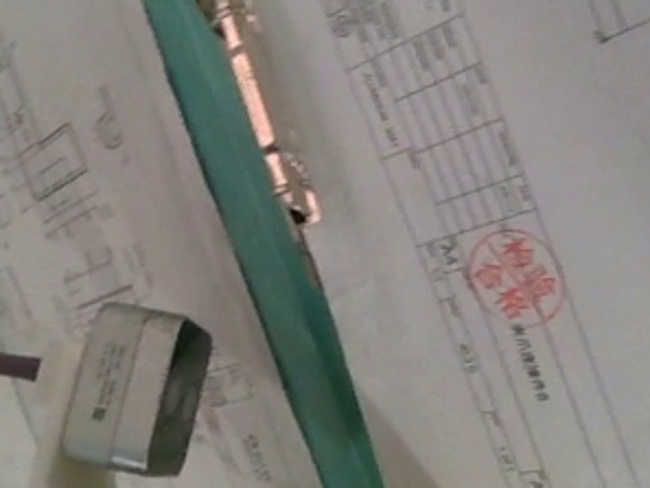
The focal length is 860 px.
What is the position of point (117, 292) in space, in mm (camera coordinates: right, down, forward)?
(-83, 19, 344)

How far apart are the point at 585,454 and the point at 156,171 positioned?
17.2 centimetres

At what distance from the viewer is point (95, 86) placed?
1.034 ft

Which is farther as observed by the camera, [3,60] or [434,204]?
[3,60]

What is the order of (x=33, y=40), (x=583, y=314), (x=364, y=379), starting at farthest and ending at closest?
(x=33, y=40) > (x=364, y=379) > (x=583, y=314)

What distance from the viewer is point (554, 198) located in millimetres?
197

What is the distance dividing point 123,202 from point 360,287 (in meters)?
0.117

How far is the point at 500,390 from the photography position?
22.3cm

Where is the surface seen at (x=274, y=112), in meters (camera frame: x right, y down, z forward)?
(-0.014, -0.036, 0.236)

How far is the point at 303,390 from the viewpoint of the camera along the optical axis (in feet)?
0.916

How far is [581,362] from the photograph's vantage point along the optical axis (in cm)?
20.4

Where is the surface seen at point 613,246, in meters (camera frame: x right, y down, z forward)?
(0.064, 0.000, 0.191)

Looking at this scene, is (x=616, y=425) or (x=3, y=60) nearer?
(x=616, y=425)

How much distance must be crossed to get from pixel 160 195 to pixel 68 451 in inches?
4.45

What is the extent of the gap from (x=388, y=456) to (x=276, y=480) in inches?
2.25

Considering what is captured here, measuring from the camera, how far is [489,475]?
9.18 inches

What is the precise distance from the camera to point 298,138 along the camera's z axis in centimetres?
25.0

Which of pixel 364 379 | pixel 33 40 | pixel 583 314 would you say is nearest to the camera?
pixel 583 314

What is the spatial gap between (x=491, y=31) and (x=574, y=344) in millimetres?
76

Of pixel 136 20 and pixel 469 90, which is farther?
pixel 136 20

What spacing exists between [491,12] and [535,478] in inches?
4.62

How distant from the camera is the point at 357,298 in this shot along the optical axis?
0.250 metres

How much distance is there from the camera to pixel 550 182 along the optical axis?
19.7 centimetres
